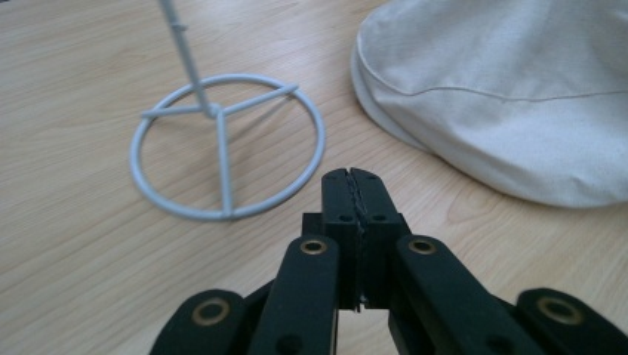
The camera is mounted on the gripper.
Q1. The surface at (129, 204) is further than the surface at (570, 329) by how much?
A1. About 15.0 centimeters.

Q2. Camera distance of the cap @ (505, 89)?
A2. About 21.0 centimeters.

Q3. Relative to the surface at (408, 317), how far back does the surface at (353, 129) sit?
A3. About 16.9 centimeters.

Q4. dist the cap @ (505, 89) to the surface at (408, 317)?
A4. About 19.5 centimeters.

